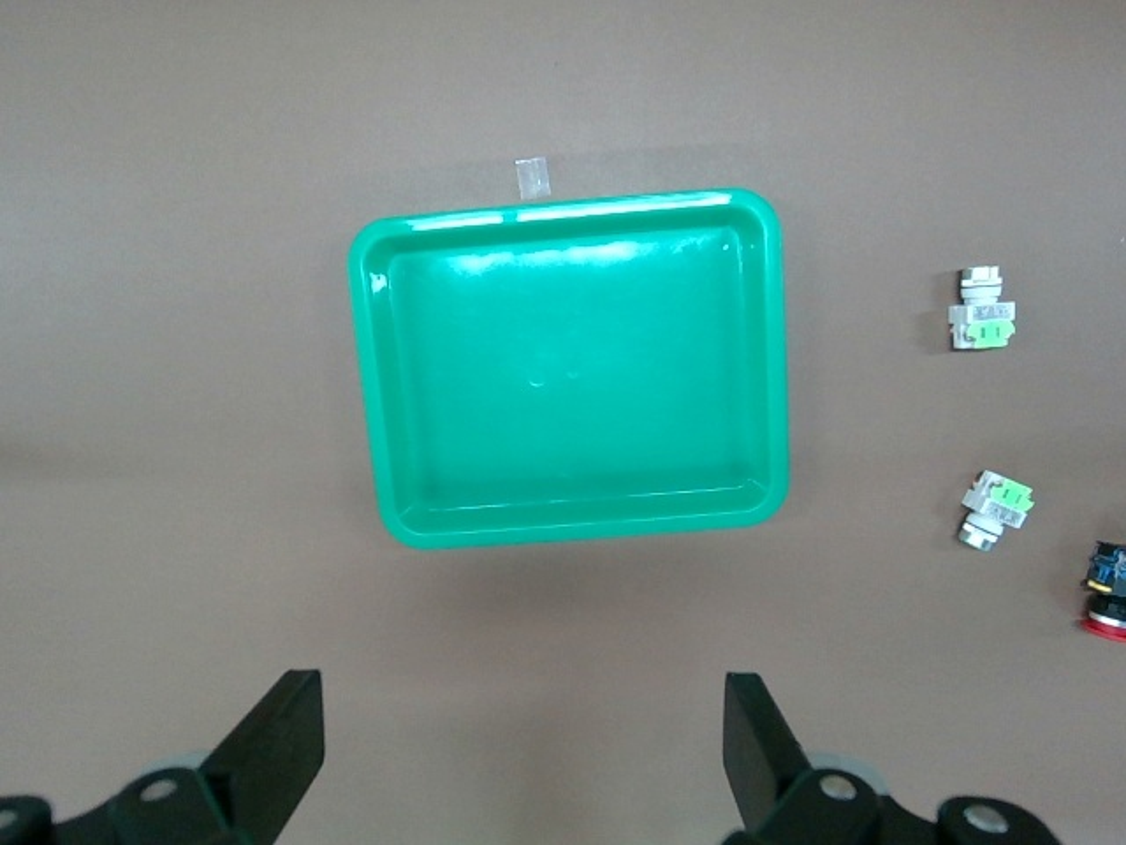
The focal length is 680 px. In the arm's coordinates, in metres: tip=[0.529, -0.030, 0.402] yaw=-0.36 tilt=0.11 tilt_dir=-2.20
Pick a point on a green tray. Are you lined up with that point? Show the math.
Green tray: at (572, 379)
Where the gripper would land: (570, 410)
Gap right in the image ≈ 0.002 m
Gap up in the image ≈ 0.025 m
Image right, in the arm's axes = (cos(yaw), sin(yaw)) = (cos(-0.36), sin(-0.36)) = (0.936, -0.352)
Image up, in the arm's axes = (-sin(yaw), cos(yaw)) = (0.352, 0.936)
Move = gap right · image right + gap up · image up = 0.002 · (0.936, -0.352) + 0.025 · (0.352, 0.936) = (0.011, 0.023) m
Goal = tip + move = (0.529, -0.030) + (0.011, 0.023) = (0.540, -0.007) m
Length of the move = √(0.011² + 0.023²) = 0.025 m
Lined up (within 0.02 m)? 0.025 ≥ 0.02, so no
